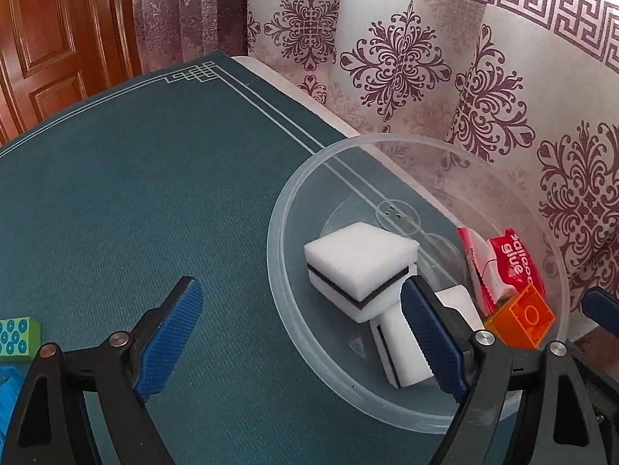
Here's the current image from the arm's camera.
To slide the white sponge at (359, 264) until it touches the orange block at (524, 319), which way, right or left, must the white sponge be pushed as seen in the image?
Right
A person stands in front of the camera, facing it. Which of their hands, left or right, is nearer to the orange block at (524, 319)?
Left
